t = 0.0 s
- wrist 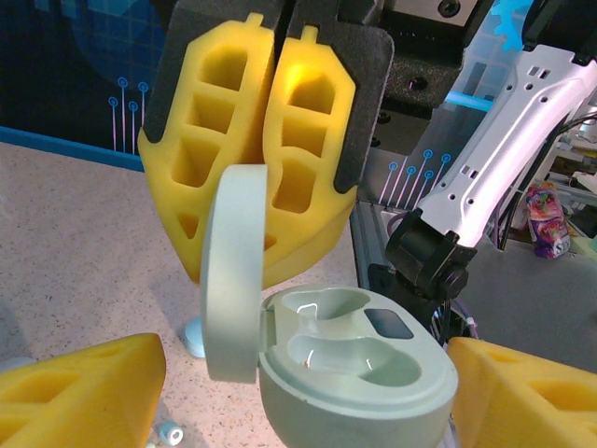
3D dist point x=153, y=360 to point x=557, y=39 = 40.8 cm.
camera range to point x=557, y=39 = 32.3 cm.
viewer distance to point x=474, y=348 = 8.0 cm.
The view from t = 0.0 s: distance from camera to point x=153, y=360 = 8.9 cm.
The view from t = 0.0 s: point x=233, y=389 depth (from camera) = 34.6 cm.
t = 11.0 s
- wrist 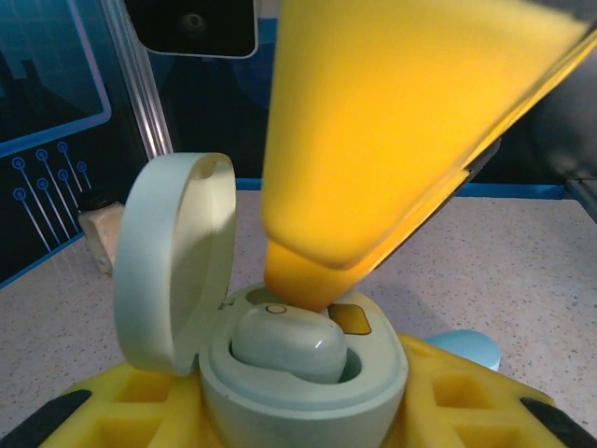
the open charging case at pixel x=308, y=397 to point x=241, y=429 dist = 1.2 cm.
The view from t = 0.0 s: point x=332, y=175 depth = 8.3 cm.
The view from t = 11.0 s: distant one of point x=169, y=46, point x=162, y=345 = Point x=169, y=46.
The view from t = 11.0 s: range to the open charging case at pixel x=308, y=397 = 5.4 cm.
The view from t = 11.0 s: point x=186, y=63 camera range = 65.5 cm.
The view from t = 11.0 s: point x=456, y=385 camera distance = 6.7 cm.
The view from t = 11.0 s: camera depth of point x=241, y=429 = 5.6 cm.
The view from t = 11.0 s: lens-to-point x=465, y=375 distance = 6.7 cm.
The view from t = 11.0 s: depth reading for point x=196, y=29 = 12.1 cm.
